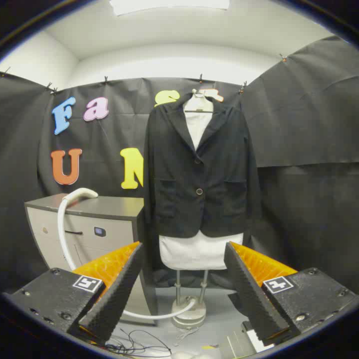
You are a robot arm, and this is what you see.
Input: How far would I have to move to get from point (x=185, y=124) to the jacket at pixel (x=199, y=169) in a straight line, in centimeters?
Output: Roughly 20 centimeters in a straight line.
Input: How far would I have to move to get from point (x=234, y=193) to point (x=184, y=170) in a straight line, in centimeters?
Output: Roughly 20 centimeters in a straight line.
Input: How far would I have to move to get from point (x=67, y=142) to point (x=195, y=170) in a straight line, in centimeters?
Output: Roughly 104 centimeters in a straight line.
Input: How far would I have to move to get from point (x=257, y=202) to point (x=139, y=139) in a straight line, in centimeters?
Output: Roughly 86 centimeters in a straight line.
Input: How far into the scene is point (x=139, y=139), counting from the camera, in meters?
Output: Somewhere near 1.05 meters.
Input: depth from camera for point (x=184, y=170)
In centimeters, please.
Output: 56 centimeters from the camera.
